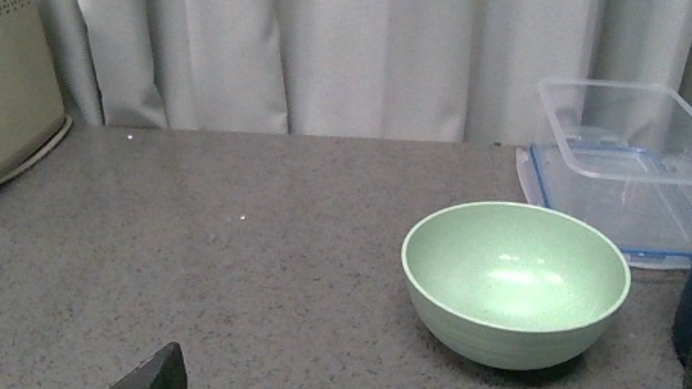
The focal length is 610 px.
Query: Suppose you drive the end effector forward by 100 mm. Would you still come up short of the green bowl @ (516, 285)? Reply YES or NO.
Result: YES
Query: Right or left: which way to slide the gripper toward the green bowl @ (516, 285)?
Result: Right, that's it.
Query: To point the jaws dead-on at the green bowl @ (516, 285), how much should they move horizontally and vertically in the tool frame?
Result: The gripper should go 91 mm right and 181 mm down.
